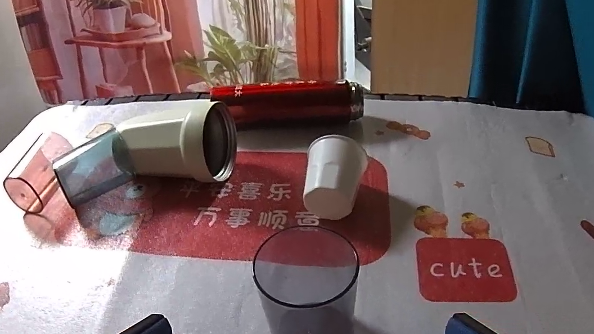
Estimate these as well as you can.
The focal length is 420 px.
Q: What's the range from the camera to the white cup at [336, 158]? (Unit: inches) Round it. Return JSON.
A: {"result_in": 16}
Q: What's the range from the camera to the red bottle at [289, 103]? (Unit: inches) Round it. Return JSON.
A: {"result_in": 20}
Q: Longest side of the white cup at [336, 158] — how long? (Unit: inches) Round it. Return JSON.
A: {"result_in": 3}
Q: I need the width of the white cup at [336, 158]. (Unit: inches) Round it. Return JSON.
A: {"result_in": 2}
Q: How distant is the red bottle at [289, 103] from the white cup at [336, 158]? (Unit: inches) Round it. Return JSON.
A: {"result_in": 6}
